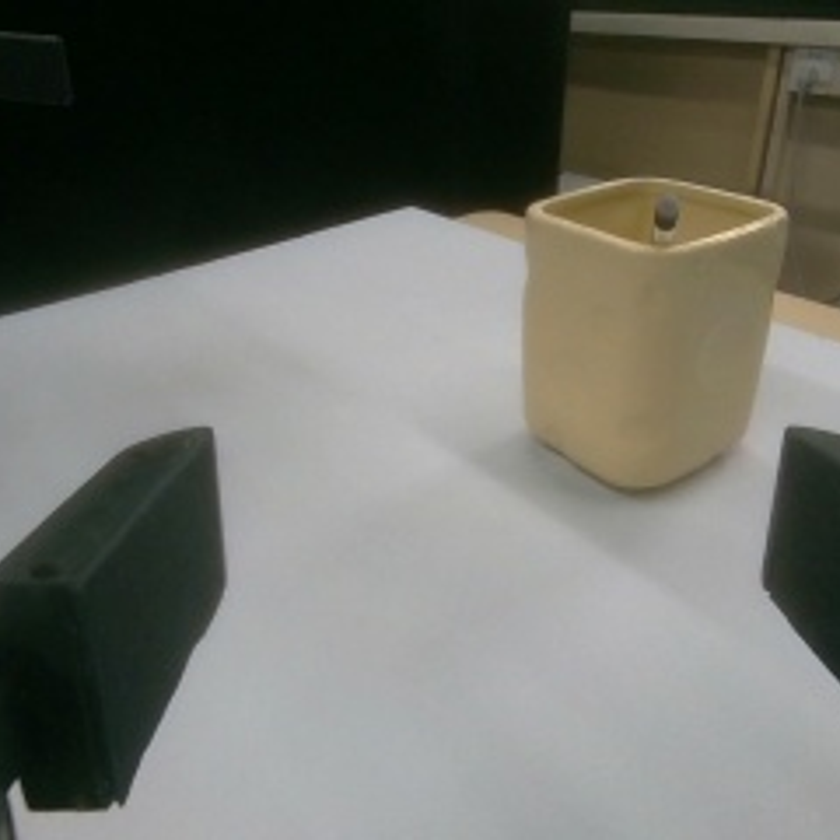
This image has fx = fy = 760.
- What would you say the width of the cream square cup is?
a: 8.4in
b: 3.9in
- b
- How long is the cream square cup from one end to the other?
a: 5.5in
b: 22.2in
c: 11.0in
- a
